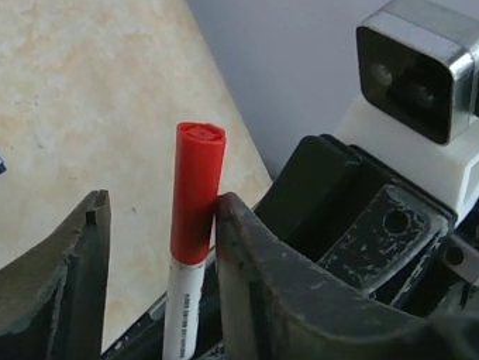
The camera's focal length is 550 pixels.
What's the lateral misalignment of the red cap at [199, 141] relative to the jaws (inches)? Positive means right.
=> +0.3
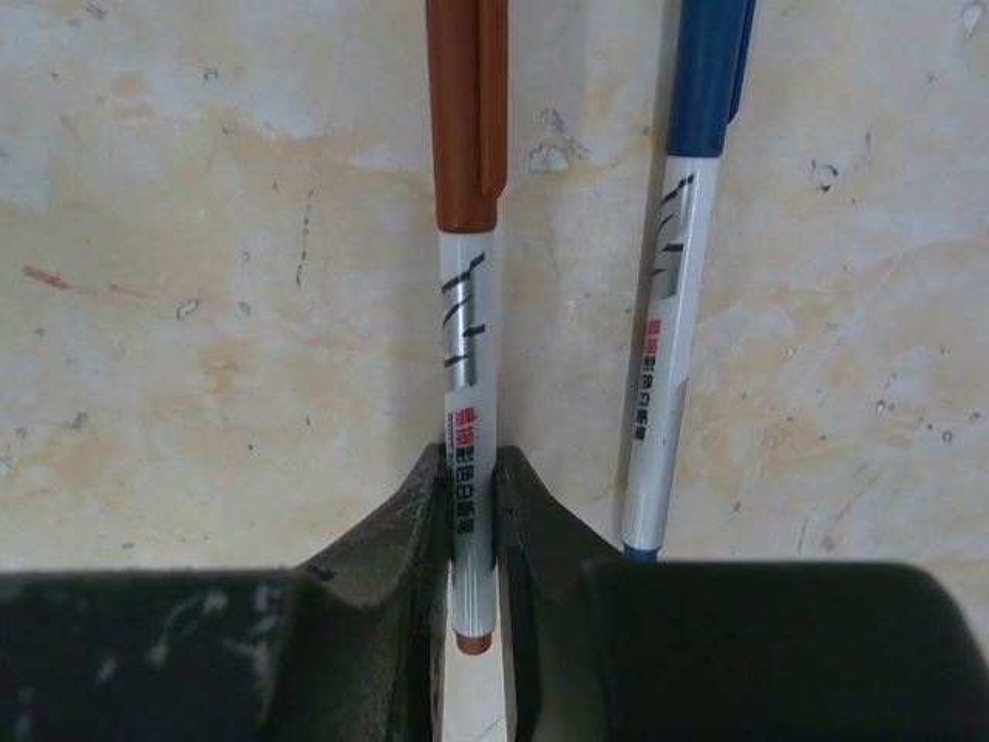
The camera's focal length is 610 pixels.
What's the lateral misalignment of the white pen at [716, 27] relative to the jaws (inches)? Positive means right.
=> +1.7
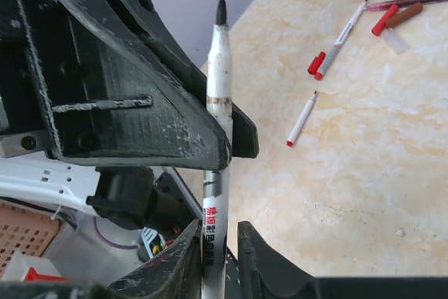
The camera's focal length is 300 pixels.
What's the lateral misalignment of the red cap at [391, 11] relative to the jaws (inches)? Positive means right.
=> +8.5
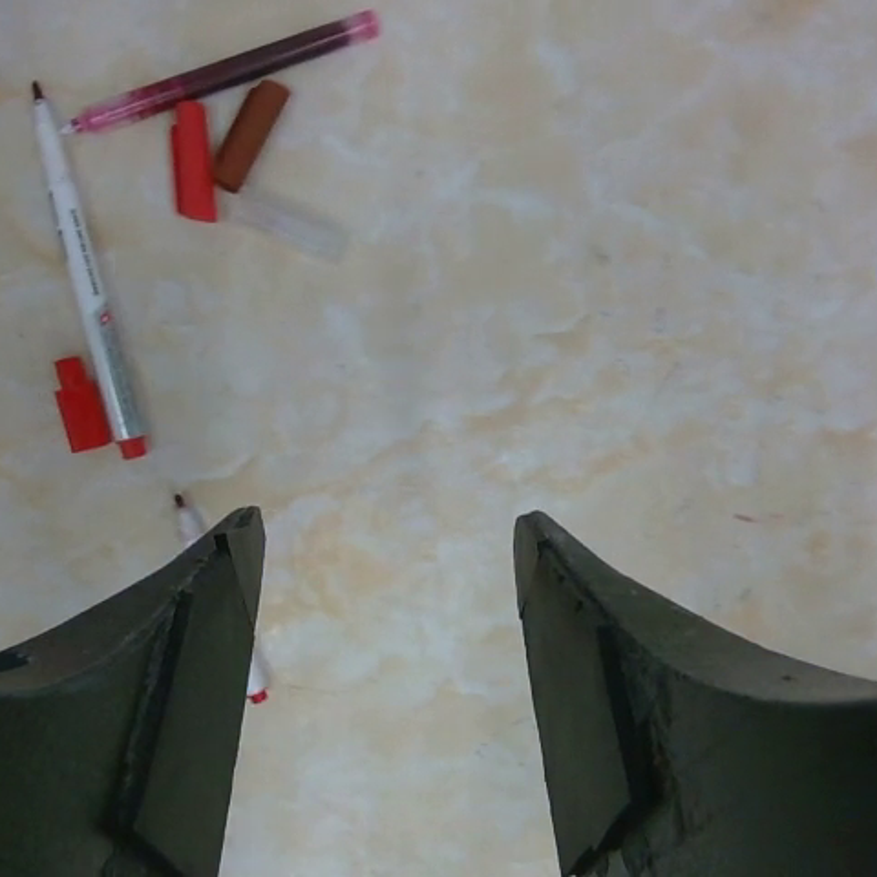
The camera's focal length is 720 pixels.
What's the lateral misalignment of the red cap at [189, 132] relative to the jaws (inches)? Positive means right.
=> -2.9
